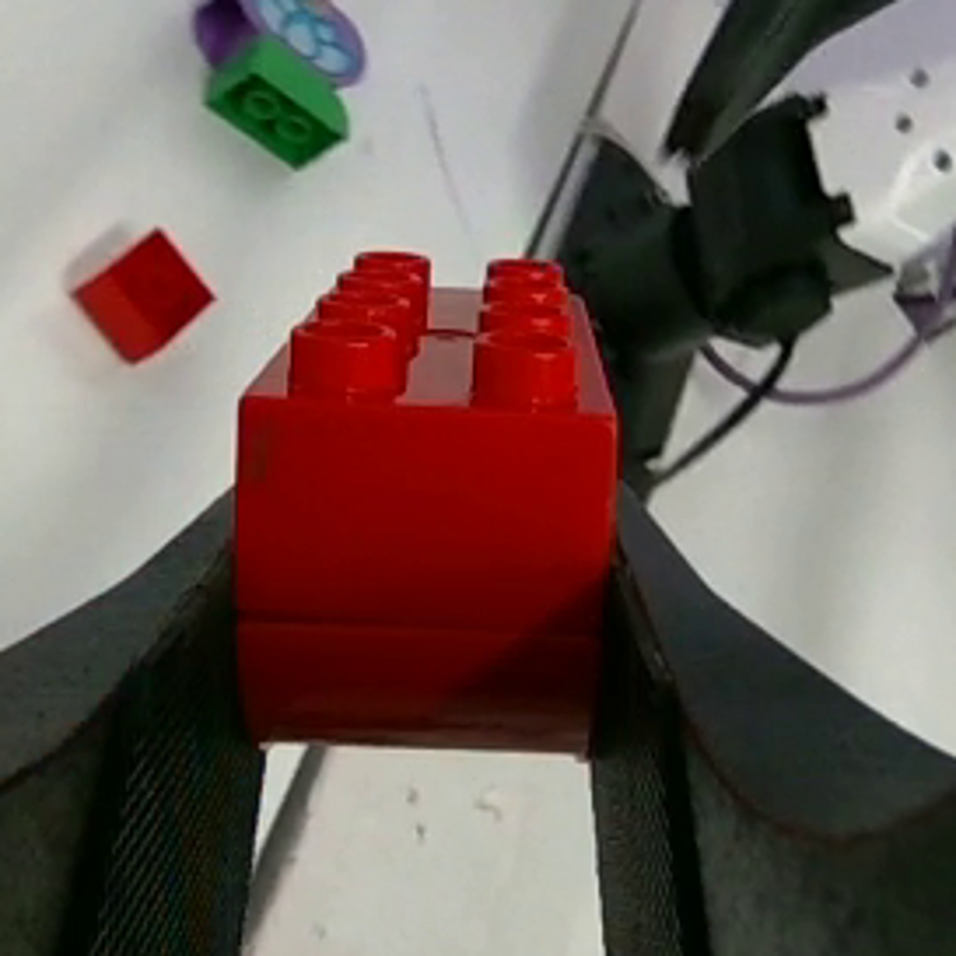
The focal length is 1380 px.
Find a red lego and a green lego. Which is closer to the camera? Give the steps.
Red lego: pixel (425, 485), depth ~ 11.2 cm
Green lego: pixel (267, 92), depth ~ 51.5 cm
Compare the depths: 11.2 < 51.5
Closer to the camera: red lego
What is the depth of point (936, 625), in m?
0.82
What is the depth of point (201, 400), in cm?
47.5
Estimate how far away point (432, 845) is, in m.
0.48
